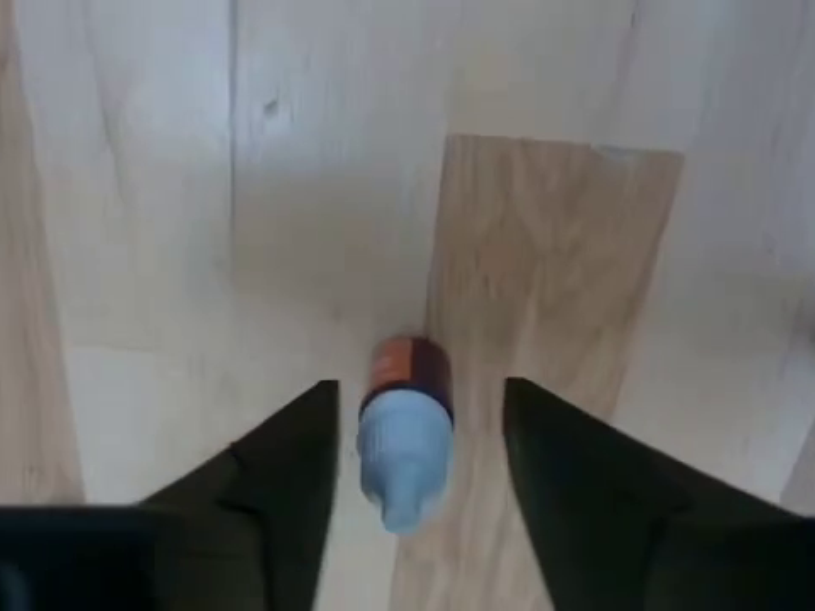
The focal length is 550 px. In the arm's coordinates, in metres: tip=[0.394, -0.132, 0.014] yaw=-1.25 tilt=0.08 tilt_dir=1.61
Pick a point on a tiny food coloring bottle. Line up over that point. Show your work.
Tiny food coloring bottle: pixel (406, 431)
Going straight down, the gripper lands at: (426, 406)
Error right in the image ≈ -0.004 m
Error up in the image ≈ 0.004 m
Image right, in the arm's axes = (cos(yaw), sin(yaw)) = (cos(-1.25), sin(-1.25)) = (0.315, -0.949)
Image up, in the arm's axes = (-sin(yaw), cos(yaw)) = (0.949, 0.315)
Move = error right × image right + error up × image up = -0.004 × (0.315, -0.949) + 0.004 × (0.949, 0.315) = (0.003, 0.005) m
Goal = tip + move = (0.394, -0.132) + (0.003, 0.005) = (0.397, -0.127) m
Distance to move = √(0.003² + 0.005²) = 0.006 m
Already lined up (within 0.02 m)? 0.006 < 0.02, so yes
